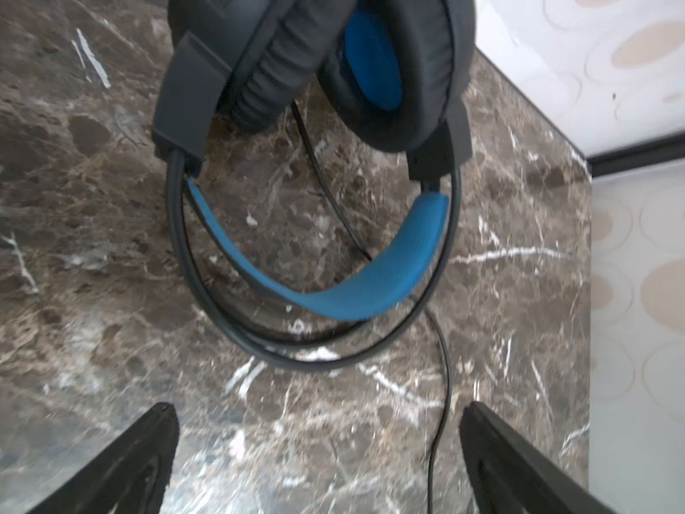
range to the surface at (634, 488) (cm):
45.1
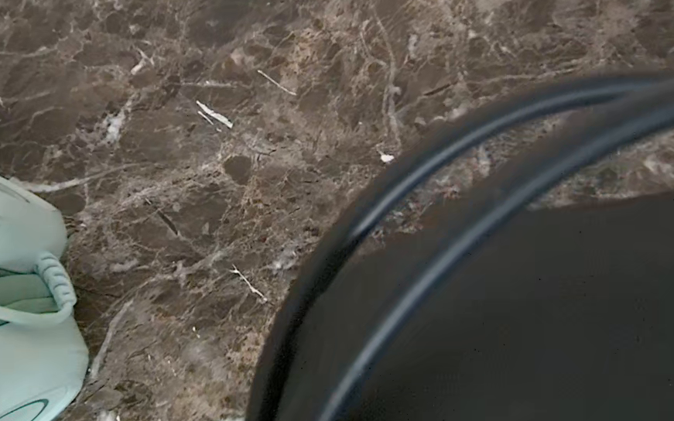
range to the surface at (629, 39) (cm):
34.6
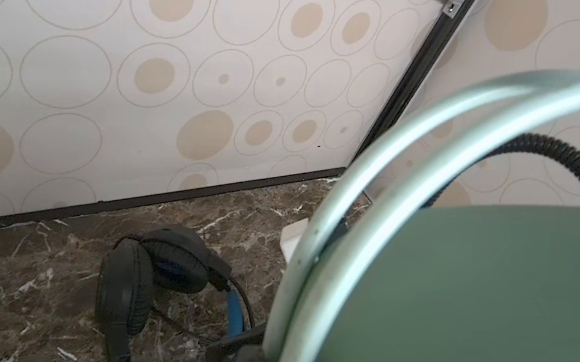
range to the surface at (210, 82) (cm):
61.6
